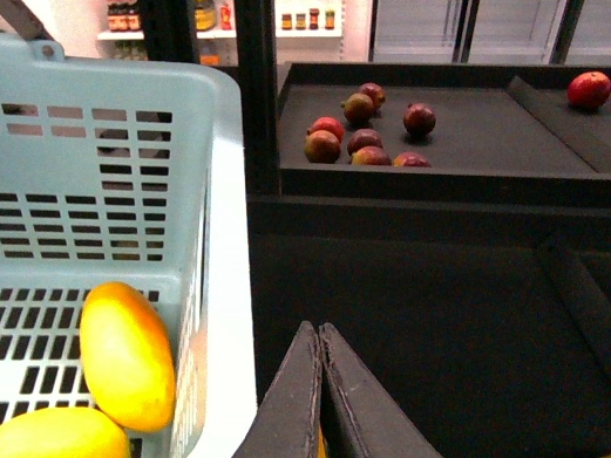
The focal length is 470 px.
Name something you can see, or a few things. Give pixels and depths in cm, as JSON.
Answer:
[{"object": "mango", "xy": [126, 353], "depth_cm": 30.1}, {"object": "lemon", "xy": [49, 451], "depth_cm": 25.5}]

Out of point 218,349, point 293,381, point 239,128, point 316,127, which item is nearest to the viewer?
point 293,381

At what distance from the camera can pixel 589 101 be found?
1.289m

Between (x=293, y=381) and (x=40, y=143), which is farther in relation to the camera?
(x=40, y=143)

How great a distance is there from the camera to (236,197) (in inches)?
9.37

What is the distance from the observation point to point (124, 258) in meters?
0.411

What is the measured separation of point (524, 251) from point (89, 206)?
70.0 centimetres

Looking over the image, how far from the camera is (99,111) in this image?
0.328 m

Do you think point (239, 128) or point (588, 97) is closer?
point (239, 128)

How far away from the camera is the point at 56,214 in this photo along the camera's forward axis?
0.378m

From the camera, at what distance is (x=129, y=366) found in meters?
0.296

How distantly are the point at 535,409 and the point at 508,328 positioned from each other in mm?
129

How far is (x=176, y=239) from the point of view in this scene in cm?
39.9

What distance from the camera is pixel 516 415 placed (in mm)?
532

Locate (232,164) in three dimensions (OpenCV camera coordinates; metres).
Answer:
(-0.040, -0.036, 0.258)

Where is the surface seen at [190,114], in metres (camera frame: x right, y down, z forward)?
(-0.082, -0.082, 0.330)

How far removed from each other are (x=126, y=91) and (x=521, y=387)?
0.536 meters

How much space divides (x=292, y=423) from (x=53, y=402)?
0.329 m
